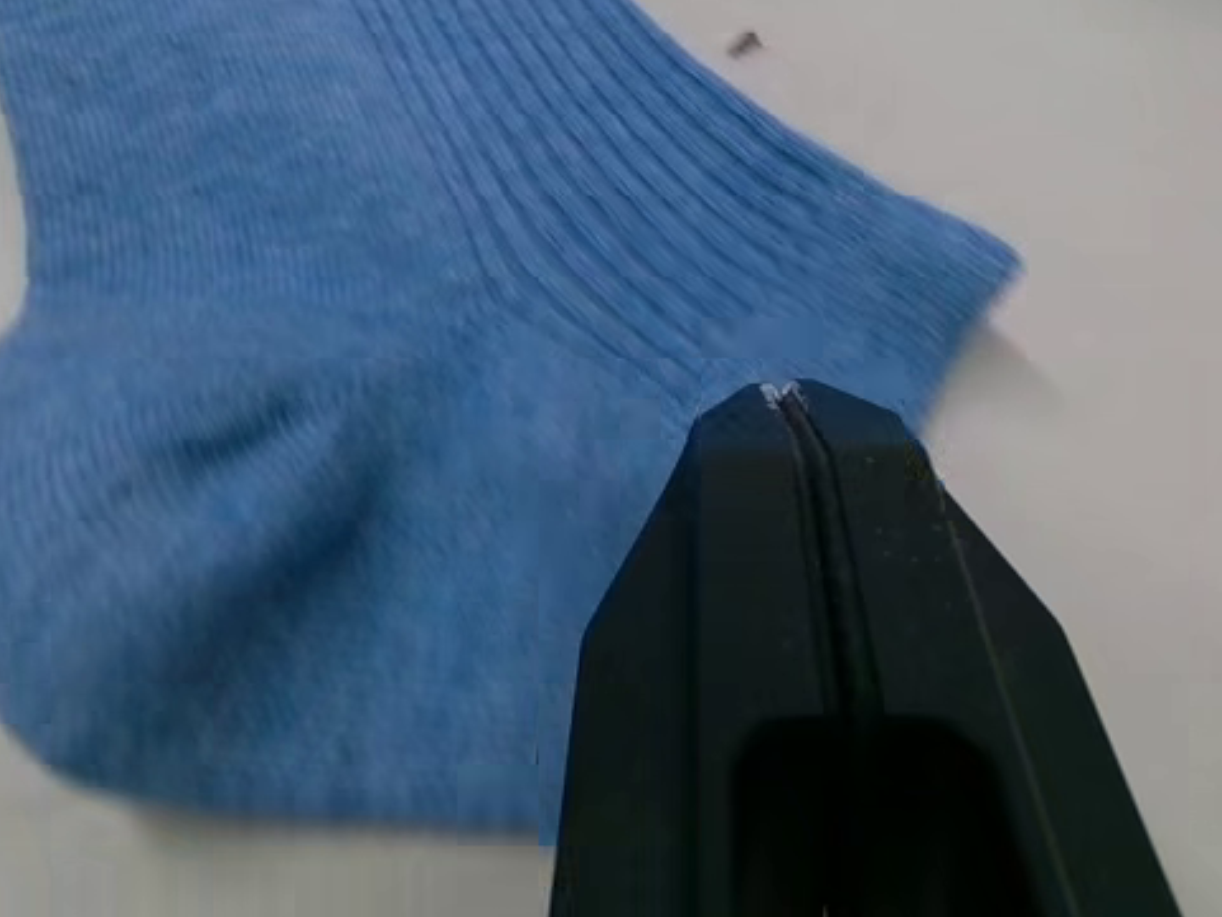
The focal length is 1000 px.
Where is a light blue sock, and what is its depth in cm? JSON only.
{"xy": [410, 247], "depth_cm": 11.1}
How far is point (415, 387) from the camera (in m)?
0.100
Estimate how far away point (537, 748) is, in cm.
8.3
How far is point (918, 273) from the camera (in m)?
0.113
